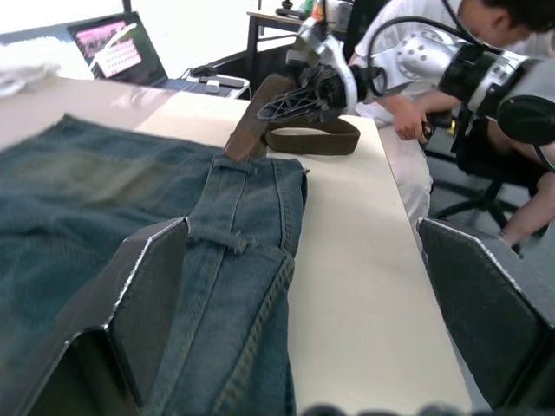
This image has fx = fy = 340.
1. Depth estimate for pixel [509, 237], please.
106 centimetres.
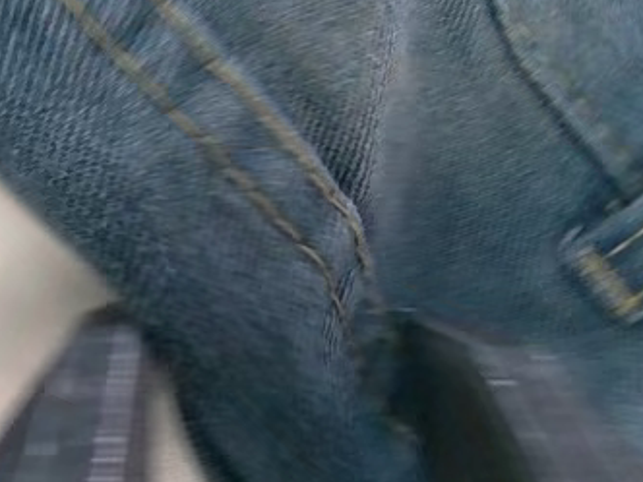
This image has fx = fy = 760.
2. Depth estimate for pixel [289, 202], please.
8 centimetres.
